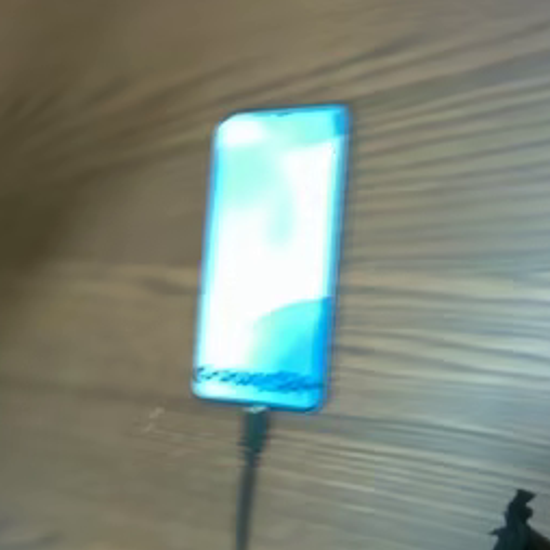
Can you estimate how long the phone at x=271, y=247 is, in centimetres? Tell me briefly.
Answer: At its longest, the phone at x=271, y=247 measures roughly 15.9 centimetres.
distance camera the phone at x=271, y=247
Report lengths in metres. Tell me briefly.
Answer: The depth of the phone at x=271, y=247 is 0.374 metres.
